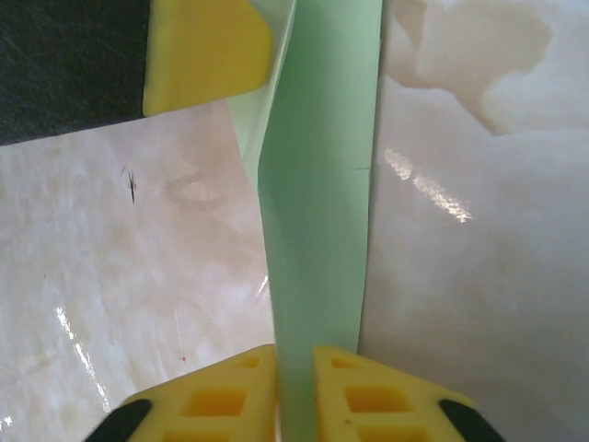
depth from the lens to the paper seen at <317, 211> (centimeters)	10
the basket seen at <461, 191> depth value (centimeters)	no basket visible
